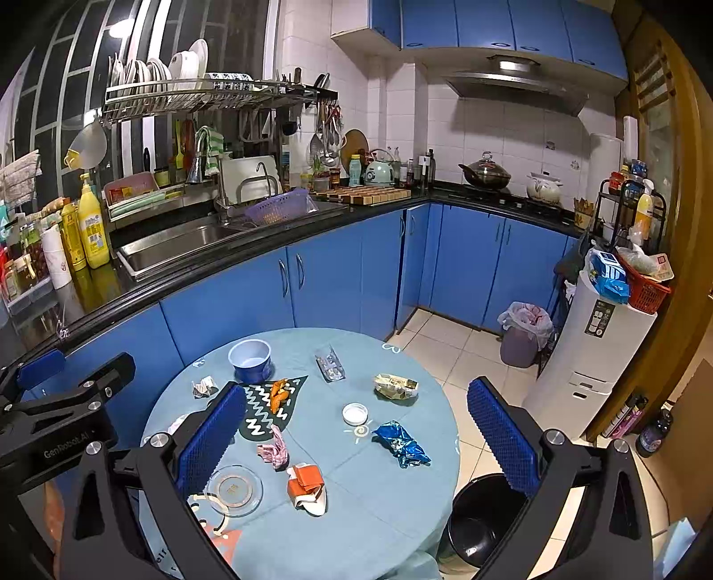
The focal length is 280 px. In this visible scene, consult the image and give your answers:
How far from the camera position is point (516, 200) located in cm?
142.1

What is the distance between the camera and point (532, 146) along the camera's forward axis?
1.36m

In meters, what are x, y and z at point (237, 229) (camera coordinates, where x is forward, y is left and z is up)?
(0.856, 0.411, 0.251)

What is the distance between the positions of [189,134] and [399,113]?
143.0 centimetres

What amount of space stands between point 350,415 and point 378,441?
6.5cm

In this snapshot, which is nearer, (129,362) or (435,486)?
(129,362)

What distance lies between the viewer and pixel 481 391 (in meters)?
0.10

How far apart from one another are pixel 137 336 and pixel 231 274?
26.5 cm

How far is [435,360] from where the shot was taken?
55.84 inches

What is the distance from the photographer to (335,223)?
86.4cm

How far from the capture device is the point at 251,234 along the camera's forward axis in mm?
667

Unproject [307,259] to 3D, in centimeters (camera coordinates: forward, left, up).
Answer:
(80.6, 14.7, 12.9)

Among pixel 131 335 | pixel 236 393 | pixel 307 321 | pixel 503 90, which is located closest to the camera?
pixel 236 393

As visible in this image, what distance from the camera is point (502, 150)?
1506mm

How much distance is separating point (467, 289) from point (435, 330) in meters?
0.32

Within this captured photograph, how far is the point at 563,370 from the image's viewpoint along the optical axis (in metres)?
0.81

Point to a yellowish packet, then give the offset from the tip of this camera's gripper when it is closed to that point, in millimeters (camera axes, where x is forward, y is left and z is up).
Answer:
[396, 386], offset (306, -64, -101)

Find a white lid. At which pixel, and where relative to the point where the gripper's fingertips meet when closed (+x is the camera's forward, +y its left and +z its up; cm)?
[355, 413], offset (29.1, 0.3, -14.4)

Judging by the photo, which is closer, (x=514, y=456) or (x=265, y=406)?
(x=514, y=456)

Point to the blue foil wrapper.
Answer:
(401, 444)

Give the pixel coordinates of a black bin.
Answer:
[479,526]
